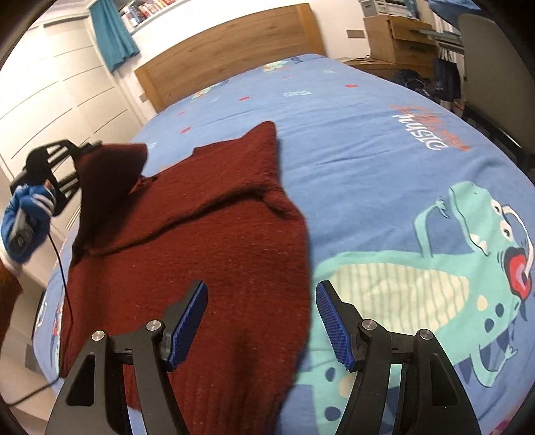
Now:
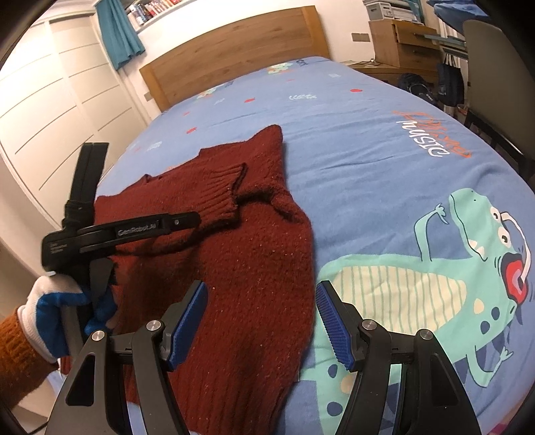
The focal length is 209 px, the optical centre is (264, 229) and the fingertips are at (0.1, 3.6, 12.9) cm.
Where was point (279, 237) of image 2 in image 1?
[272, 234]
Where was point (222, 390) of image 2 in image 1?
[215, 395]
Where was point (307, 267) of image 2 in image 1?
[301, 266]
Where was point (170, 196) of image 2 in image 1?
[162, 196]
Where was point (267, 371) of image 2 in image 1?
[261, 375]
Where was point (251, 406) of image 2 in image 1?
[246, 411]
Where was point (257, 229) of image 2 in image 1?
[249, 227]
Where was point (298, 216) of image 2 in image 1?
[292, 213]
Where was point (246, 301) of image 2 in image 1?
[239, 302]
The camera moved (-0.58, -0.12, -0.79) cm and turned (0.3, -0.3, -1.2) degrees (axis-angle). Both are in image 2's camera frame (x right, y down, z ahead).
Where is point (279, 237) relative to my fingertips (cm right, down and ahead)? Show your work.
Same point in image 1: (272, 234)
Lens distortion: small
Corrected for the turn = (272, 234) rotated by (-0.3, 0.3, 1.2) degrees = (273, 235)
Parallax in x = 273 - 279 = -6 px, too small to triangulate
Depth ≈ 19.9 cm
Right of the camera = (x - centre x) × depth / focal length = (279 - 264) × 19.9 / 209 = 1.4 cm
Down from the camera = (y - centre y) × depth / focal length = (237 - 229) × 19.9 / 209 = 0.8 cm
From the fingertips = (right, down, depth) - fingertips = (1.4, 0.8, 19.9) - (0.1, 3.6, 12.9) = (1.3, -2.8, 7.0) cm
Would the fingertips close on that exact spot? no
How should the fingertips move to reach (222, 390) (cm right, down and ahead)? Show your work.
Same point in image 1: (215, 395)
Lens distortion: too large to triangulate
Depth ≈ 13.1 cm
Right of the camera ≈ -3.5 cm
Down from the camera ≈ 13.3 cm
From the fingertips = (right, down, depth) - fingertips = (-3.5, 13.3, 13.1) - (0.1, 3.6, 12.9) = (-3.6, 9.7, 0.2) cm
Would the fingertips close on that exact spot? no
